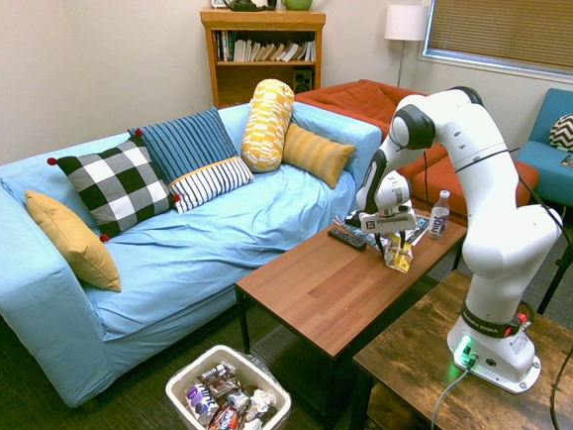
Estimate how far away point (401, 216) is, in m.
1.383
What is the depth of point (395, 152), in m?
1.070
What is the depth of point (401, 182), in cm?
123.9
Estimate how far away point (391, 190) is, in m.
1.229
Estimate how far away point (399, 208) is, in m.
1.351
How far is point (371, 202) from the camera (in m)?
1.211
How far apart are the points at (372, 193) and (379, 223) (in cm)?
24.4
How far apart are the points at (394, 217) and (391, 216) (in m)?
0.018
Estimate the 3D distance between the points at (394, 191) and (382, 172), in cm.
13.6
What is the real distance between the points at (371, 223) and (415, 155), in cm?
39.9
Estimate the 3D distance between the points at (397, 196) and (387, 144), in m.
0.205
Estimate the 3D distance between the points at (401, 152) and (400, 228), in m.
0.401
